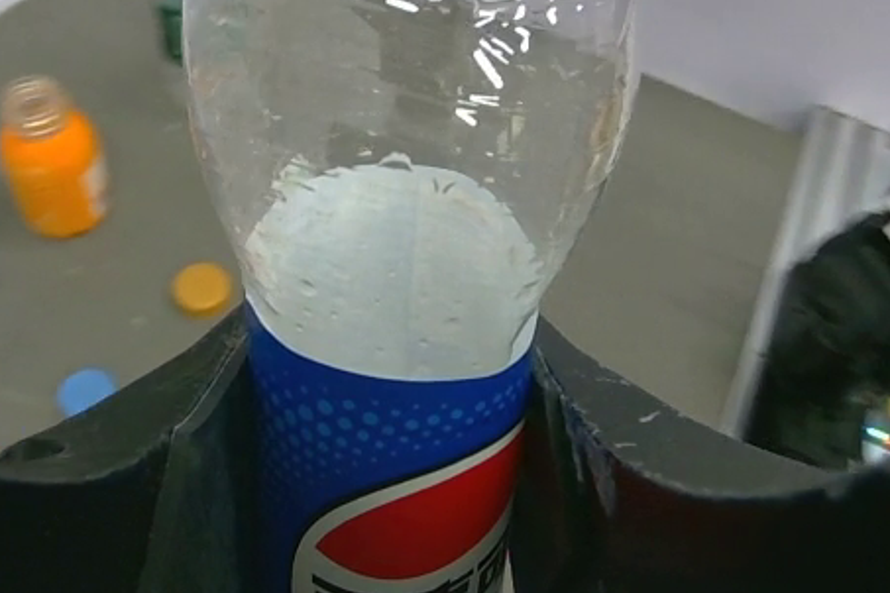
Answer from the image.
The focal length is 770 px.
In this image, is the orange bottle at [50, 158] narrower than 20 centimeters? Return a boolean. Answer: true
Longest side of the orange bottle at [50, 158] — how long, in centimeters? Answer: Maybe 11.6 centimeters.
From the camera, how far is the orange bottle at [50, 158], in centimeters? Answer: Somewhere near 50.2 centimeters.
